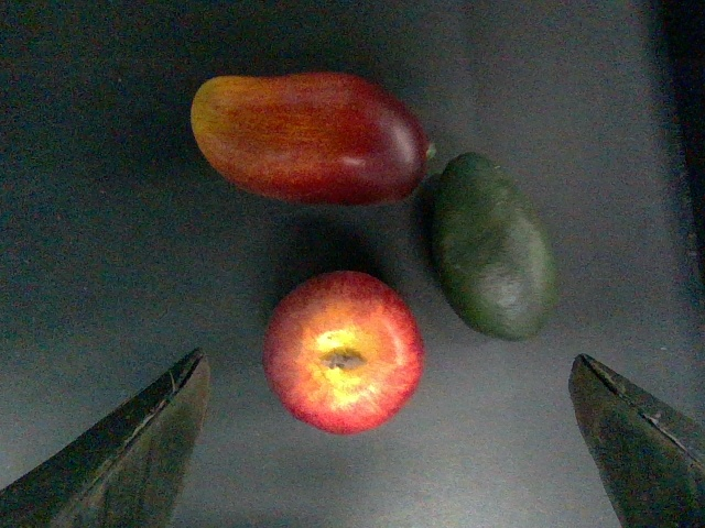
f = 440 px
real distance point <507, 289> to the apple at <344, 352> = 79 mm
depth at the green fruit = 200 mm
